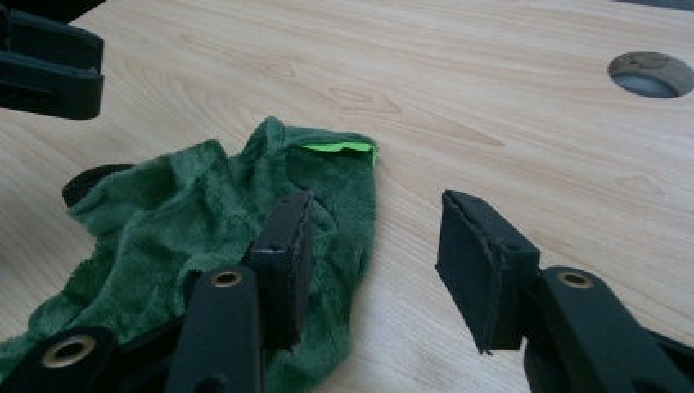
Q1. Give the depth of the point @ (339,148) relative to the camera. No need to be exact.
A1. Depth: 203 mm.

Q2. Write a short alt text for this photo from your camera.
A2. Black gripper fingers beside a crumpled, dark green fuzzy cloth on a light wood-grain table.

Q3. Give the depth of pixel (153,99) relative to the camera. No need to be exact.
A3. 301 mm from the camera.

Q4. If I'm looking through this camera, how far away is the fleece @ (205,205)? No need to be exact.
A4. 205 mm.

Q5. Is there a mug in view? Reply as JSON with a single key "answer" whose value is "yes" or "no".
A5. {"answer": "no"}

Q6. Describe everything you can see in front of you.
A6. A crumpled, dark green fuzzy cloth with a bright lime-green strip along its top edge lies on a light wood-grain tabletop. My two black gripper fingers are open in the foreground, with the left one in front of part of the cloth. There is a round hole in the table at the upper right, and another black mechanical part shows at the upper left.

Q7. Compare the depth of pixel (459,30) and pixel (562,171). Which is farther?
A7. That would be pixel (459,30).

